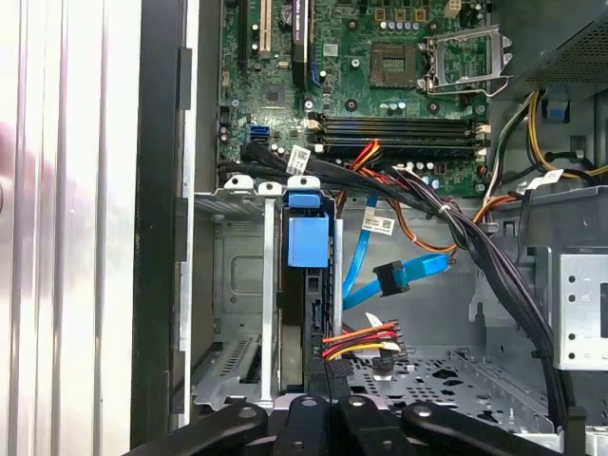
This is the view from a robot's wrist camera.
> How far does the spot at pixel (404, 380) lie from the point of view of this shot? Use cm.
~29.5 centimetres.
> Which is nearer to the camera, would you say: the green motherboard located at (381, 56) or the spot at pixel (180, 122)?
The spot at pixel (180, 122).
> How far is the spot at pixel (220, 237) from where the picture was taken? Use cm.
~35.2 centimetres.
> Please compute the straight-line distance between the spot at pixel (180, 122) and the green motherboard located at (381, 56). Use cm.
~23.1 centimetres.
> Compare the spot at pixel (203, 256) with the spot at pixel (68, 375): which one is closer to the camera?
The spot at pixel (203, 256).
> distance the spot at pixel (220, 237) and the spot at pixel (68, 375)
Use cm.
~19.7 centimetres.
> Estimate the distance between the camera and the spot at pixel (481, 119). Use cm.
~34.1 centimetres.
